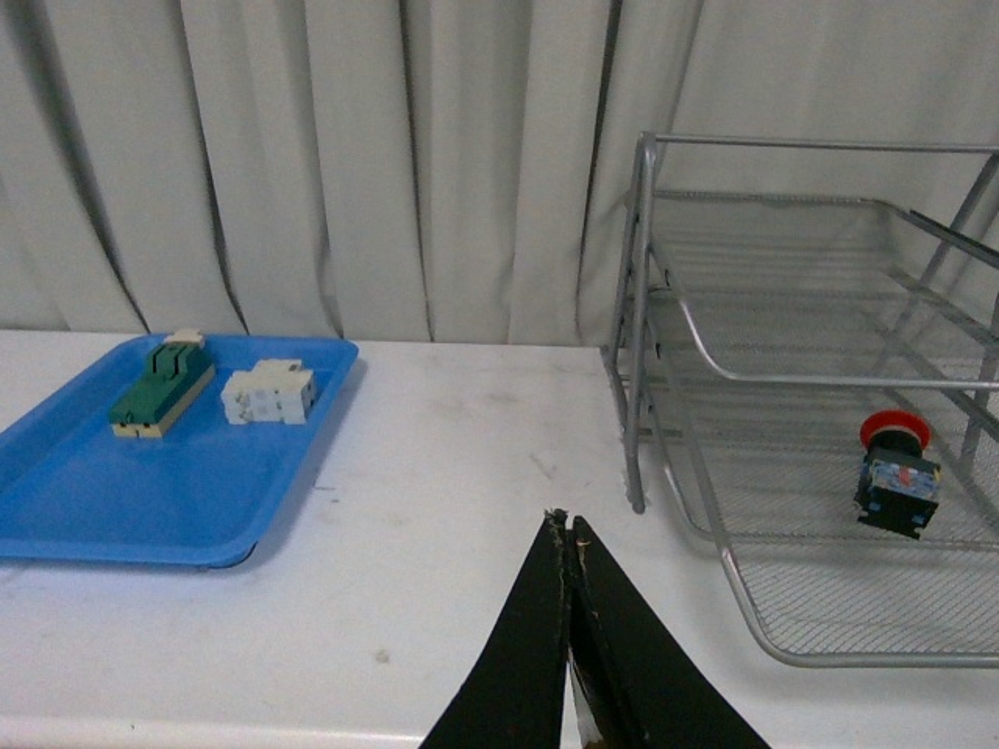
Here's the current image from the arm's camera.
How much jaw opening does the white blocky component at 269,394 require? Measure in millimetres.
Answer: approx. 85 mm
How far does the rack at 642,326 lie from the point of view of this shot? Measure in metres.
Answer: approx. 0.504 m
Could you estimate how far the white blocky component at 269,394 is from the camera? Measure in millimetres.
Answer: approx. 584 mm
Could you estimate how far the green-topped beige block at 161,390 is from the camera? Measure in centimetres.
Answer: approx. 59.7 cm
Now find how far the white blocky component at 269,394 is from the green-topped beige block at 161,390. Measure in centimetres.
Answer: approx. 11.0 cm
